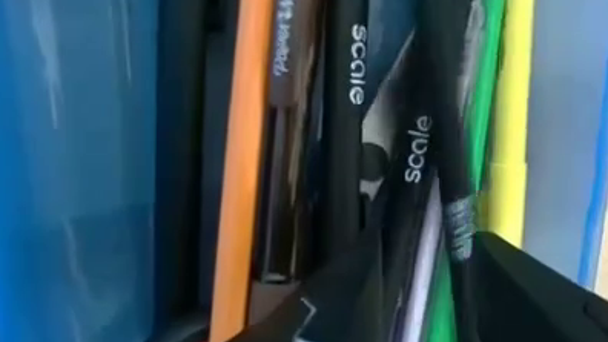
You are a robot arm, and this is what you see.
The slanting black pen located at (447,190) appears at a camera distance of 0.136m.
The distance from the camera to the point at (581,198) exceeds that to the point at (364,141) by 0.051m.
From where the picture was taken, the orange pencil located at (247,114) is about 0.120m away.
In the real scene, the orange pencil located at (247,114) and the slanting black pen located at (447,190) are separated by 0.059m, point to point.
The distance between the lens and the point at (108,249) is 0.133m.
